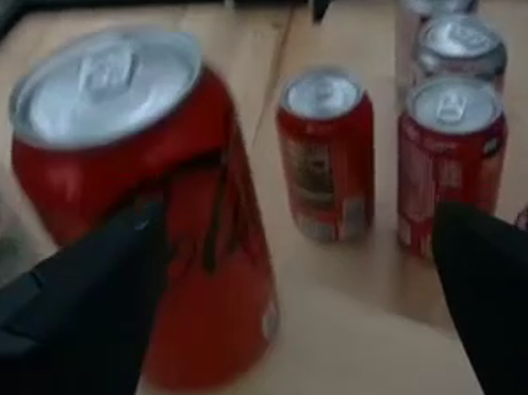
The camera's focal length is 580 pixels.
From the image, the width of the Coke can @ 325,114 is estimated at 6 cm.
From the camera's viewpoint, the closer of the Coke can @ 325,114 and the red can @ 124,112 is the red can.
